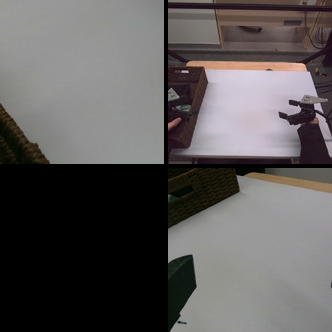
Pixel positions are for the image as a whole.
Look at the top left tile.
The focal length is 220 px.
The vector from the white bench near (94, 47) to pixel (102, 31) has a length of 2 inches.
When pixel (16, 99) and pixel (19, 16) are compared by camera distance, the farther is pixel (19, 16).
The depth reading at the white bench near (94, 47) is 14 inches.
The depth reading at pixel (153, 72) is 13 inches.
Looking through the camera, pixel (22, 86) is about 11 inches away.
